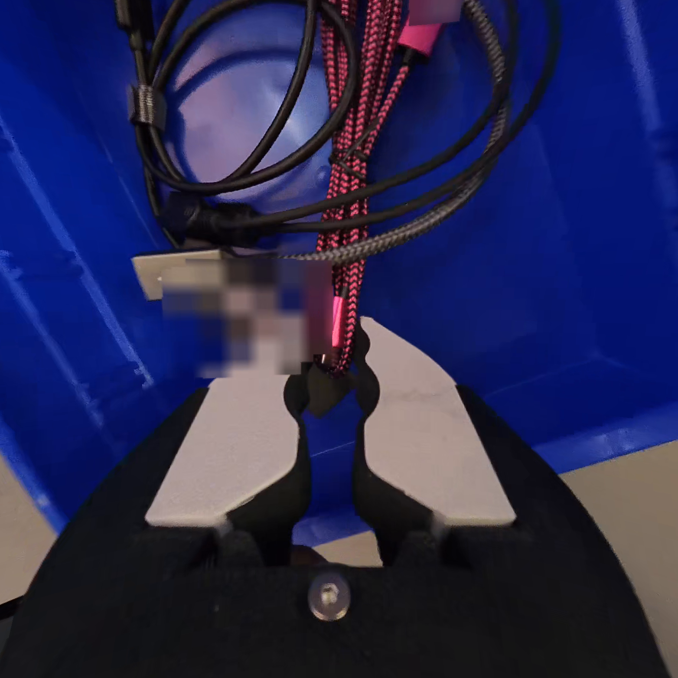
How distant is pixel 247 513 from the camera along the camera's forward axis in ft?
0.206

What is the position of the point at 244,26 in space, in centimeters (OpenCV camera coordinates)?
(-4.1, -13.4, 15.8)

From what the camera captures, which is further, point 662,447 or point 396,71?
point 662,447

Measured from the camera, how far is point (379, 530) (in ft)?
0.238

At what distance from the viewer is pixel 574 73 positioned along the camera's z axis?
0.137m

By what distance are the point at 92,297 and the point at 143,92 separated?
0.294 ft

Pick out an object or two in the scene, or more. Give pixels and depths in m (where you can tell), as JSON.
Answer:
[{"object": "pink plug", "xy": [338, 324]}, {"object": "coiled black cable", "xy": [231, 72]}, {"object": "blue bin", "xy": [591, 252], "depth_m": 0.152}, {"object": "grey braided cable", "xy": [492, 45]}, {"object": "pale flat hub", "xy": [150, 272], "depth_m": 0.131}]

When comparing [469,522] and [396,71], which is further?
[396,71]

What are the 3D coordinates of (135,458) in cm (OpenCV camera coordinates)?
(-4.3, 2.6, 7.1)

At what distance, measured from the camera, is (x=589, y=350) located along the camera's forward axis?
0.553 feet

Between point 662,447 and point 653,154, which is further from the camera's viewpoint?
point 662,447

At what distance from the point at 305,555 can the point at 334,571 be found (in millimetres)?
74

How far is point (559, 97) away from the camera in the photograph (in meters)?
0.146

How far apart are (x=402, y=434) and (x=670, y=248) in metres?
0.114

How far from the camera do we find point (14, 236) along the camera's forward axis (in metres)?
0.112

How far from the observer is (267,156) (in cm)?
16.3

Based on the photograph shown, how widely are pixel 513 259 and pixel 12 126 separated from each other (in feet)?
0.674

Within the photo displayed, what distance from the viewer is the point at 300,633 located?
0.142ft
